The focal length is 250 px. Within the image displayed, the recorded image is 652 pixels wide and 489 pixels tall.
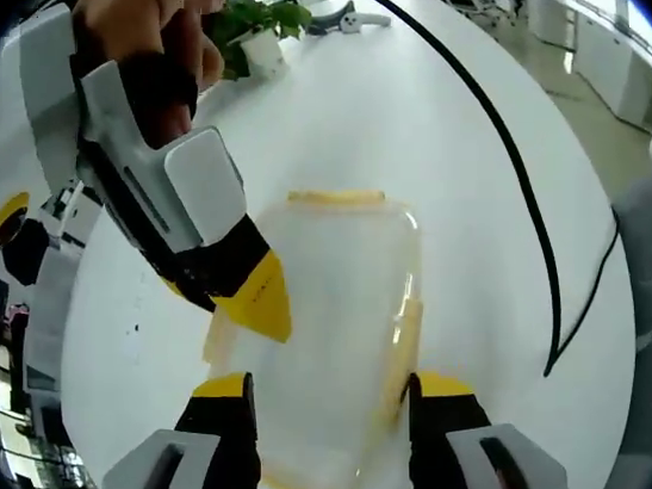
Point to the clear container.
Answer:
(330,352)

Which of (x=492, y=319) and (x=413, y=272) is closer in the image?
(x=492, y=319)

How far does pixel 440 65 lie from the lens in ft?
0.996

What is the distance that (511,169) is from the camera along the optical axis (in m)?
0.191

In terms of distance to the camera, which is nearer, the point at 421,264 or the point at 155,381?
the point at 421,264

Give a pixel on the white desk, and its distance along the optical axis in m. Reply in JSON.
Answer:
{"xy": [467, 149], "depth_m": 0.218}

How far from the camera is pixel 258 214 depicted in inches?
10.77

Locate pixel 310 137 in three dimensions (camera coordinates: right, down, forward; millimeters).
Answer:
(-20, -137, 305)

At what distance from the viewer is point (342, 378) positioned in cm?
16.4

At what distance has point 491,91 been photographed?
0.805 feet

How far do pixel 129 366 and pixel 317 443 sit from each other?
30.6 centimetres

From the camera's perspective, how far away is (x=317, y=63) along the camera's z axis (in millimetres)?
426

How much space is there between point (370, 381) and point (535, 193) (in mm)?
220

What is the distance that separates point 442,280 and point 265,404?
0.174 m

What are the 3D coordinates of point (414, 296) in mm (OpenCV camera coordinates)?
(65, 38, 177)

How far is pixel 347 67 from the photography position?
37.7 cm

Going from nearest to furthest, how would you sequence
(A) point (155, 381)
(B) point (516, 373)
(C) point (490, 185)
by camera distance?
(B) point (516, 373) → (C) point (490, 185) → (A) point (155, 381)

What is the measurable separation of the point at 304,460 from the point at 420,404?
0.141 m

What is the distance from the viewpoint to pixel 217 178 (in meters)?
0.063
